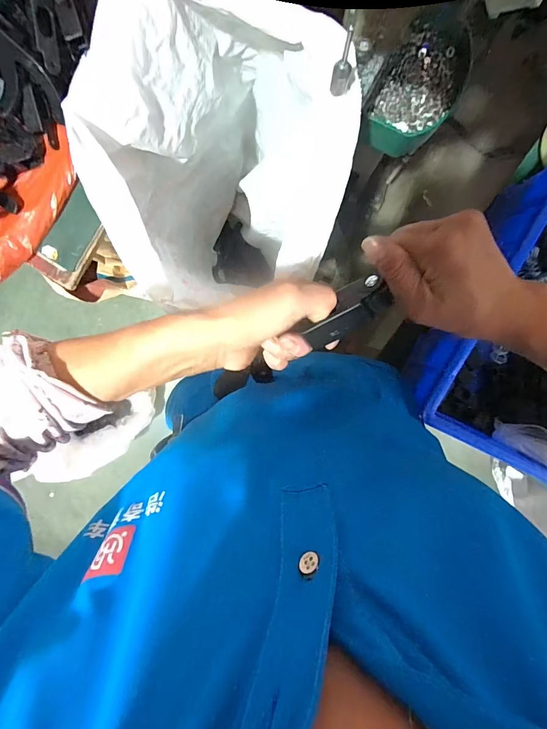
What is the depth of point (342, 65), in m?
0.272
